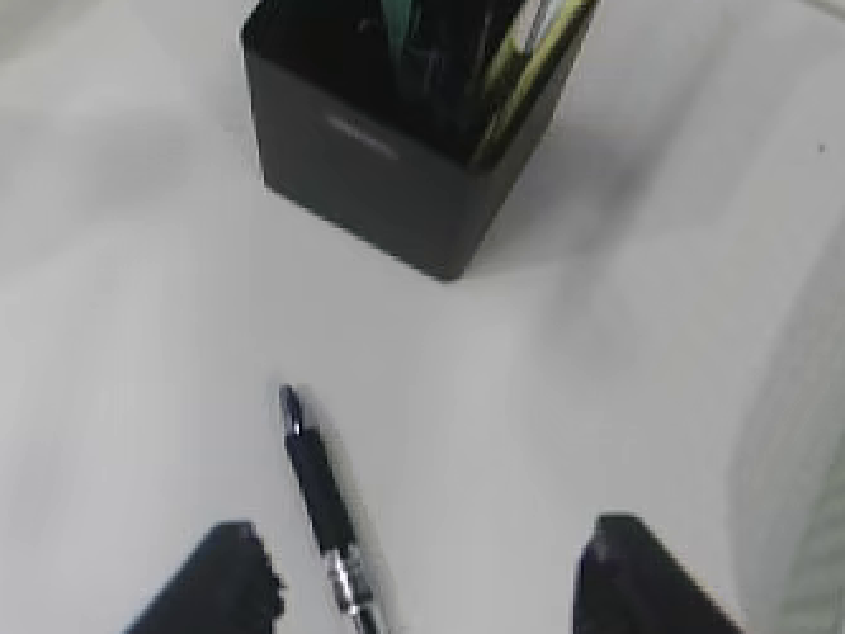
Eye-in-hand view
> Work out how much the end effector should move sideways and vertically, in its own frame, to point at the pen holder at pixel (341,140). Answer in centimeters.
Left: 1.6 centimeters / down: 2.8 centimeters.
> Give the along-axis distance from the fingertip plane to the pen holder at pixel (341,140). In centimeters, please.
22.2 centimeters.
